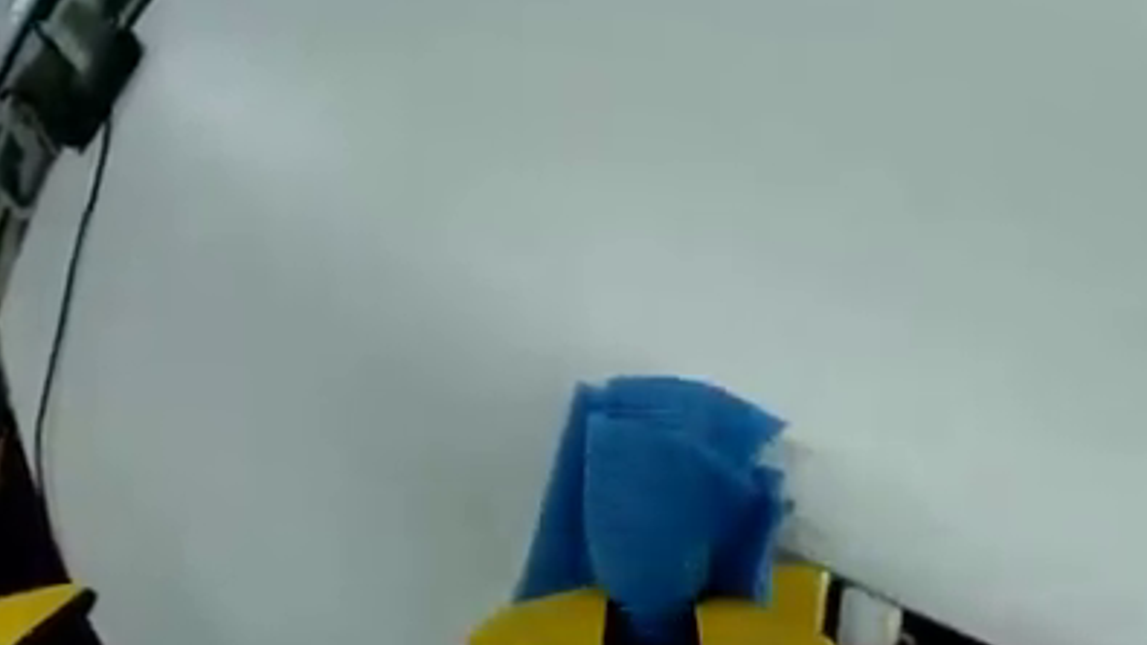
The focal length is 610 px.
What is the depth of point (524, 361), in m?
0.162
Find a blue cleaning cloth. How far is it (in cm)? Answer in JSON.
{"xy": [660, 506], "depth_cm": 10.2}
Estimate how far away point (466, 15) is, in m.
0.209
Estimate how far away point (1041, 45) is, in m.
0.142
